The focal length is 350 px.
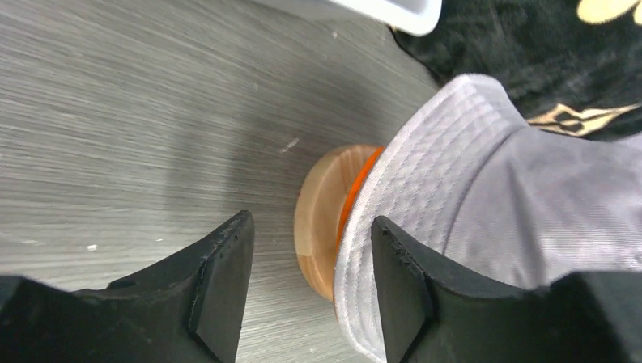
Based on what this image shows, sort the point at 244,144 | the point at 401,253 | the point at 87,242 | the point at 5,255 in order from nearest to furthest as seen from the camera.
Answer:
the point at 401,253 → the point at 5,255 → the point at 87,242 → the point at 244,144

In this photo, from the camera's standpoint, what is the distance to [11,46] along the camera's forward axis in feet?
0.548

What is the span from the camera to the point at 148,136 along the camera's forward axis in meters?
0.213

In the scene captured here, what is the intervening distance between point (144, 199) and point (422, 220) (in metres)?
0.164

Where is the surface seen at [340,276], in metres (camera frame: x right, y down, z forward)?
(0.010, 0.051, 0.190)

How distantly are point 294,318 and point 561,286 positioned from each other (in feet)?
0.945

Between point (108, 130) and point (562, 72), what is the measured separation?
45.8 cm

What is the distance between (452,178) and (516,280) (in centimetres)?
5.9

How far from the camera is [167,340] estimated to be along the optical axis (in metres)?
0.064

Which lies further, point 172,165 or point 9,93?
point 172,165

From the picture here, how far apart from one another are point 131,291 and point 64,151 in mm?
158

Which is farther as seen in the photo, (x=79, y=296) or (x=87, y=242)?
(x=87, y=242)

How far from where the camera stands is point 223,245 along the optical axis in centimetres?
10.4

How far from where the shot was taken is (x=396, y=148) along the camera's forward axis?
19.2 cm

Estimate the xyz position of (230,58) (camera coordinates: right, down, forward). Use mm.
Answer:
(-66, -90, 254)

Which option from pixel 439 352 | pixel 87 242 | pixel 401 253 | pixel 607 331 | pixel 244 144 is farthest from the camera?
pixel 244 144

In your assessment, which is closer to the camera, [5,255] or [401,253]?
[401,253]

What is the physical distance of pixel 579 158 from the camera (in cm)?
17.9

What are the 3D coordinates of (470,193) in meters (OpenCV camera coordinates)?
(0.079, 0.006, 0.185)

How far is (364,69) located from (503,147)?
0.210 metres

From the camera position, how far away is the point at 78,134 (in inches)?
7.36

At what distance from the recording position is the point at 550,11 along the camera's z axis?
13.33 inches

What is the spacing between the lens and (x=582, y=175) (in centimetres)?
17.2
